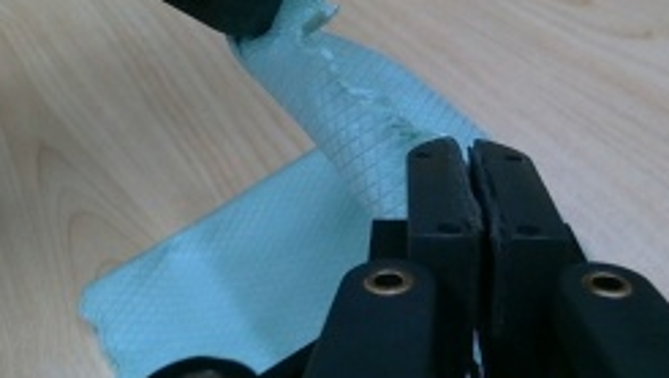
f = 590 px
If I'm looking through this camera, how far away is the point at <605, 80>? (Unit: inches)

8.8 in

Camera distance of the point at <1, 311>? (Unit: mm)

223 mm

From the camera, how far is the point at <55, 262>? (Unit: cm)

23.0 cm

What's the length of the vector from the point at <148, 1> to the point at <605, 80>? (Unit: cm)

23.4 cm

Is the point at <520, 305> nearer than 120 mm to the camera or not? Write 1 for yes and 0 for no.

1

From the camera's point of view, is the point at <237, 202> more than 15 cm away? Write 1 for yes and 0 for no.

1

